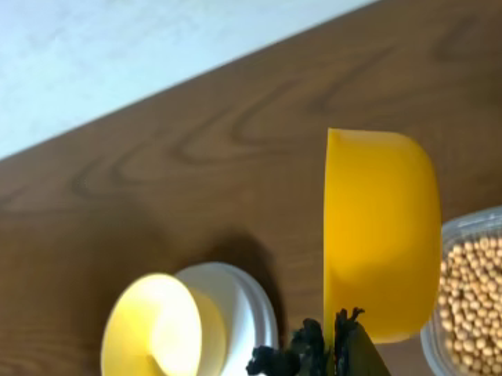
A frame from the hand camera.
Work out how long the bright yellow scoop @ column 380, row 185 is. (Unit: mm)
About 57 millimeters, I think.
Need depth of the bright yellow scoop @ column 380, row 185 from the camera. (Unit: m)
Depth: 0.116 meters.
